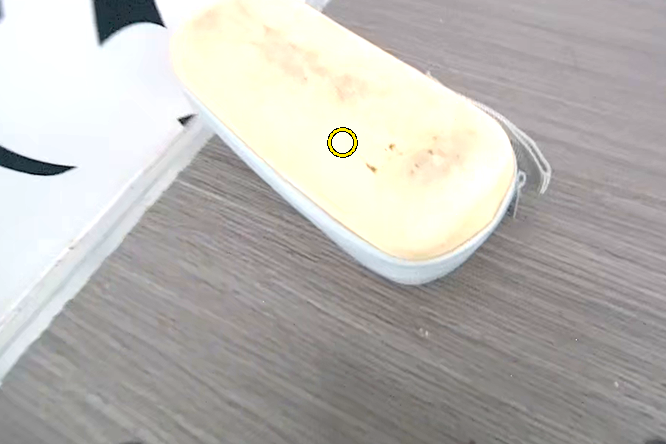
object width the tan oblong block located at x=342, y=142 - 0.076 metres
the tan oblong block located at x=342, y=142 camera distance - 0.199 metres
